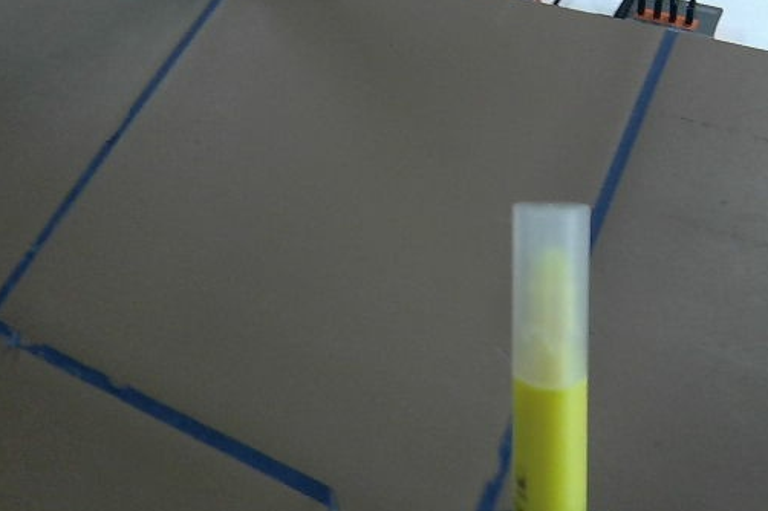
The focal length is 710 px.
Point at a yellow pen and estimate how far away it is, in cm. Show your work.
Position in the image: (551, 233)
Opposite edges: (513, 374), (586, 374)
Size in the image = 586 - 513 = 73 px
True size ≈ 1.3 cm
Depth = focal length · true size / size in the image = 710 · 1.3 / 73 = 12.6 cm
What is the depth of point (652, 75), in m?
0.572
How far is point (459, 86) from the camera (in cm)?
61.4
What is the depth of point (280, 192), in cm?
59.3
